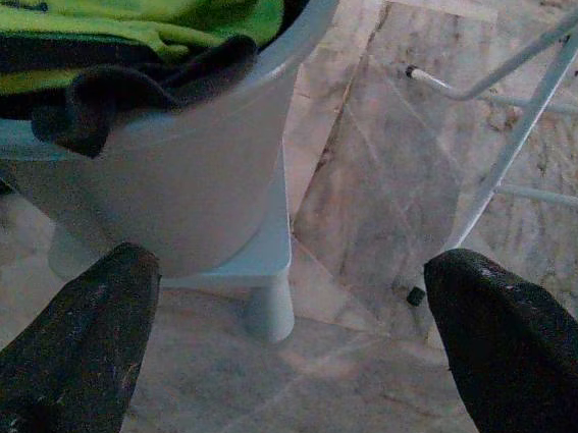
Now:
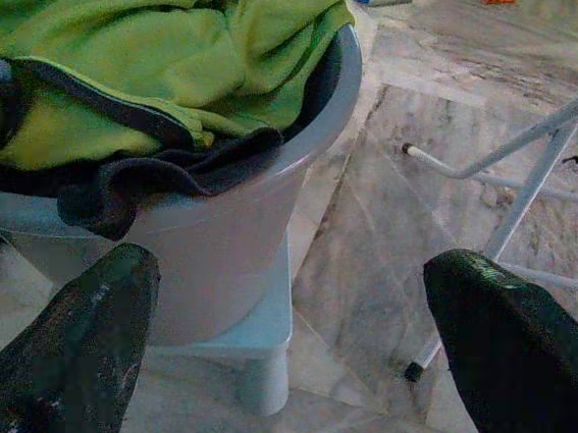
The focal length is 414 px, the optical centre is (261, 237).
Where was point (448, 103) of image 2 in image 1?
[455, 19]
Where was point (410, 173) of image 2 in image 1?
[414, 98]
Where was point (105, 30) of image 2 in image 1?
out of view
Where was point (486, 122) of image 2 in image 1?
[497, 37]
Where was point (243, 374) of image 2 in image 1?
[248, 304]
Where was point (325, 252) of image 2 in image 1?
[327, 184]
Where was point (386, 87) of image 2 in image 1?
[389, 5]
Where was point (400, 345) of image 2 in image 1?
[402, 272]
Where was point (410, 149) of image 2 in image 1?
[414, 72]
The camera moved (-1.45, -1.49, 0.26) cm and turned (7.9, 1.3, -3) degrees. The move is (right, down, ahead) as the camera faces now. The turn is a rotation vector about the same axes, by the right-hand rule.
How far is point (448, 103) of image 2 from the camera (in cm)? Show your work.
Match in image 1: (455, 19)
Lens distortion: small
With the camera's turn undone = (455, 19) rotated by (-7.9, -1.3, 3) degrees = (442, 98)
Shift in x = 442 − 448 = -6 px, too small to triangulate
Estimated depth ≈ 117.1 cm
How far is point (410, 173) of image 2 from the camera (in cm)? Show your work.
Match in image 1: (414, 98)
Lens distortion: small
With the camera's turn undone = (414, 98) rotated by (-7.9, -1.3, 3) degrees = (404, 167)
Shift in x = 404 − 410 = -6 px, too small to triangulate
Estimated depth ≈ 101.0 cm
